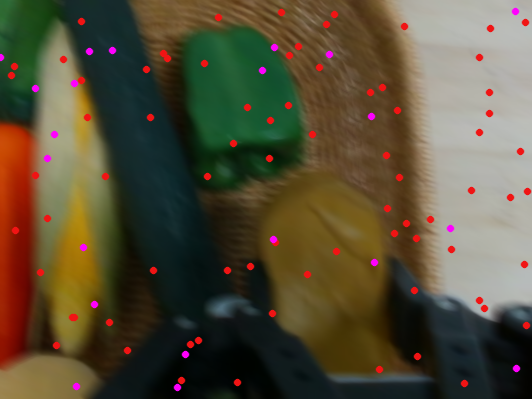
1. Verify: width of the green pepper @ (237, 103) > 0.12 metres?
No.
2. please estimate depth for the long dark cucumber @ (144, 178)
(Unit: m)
0.271 metres.
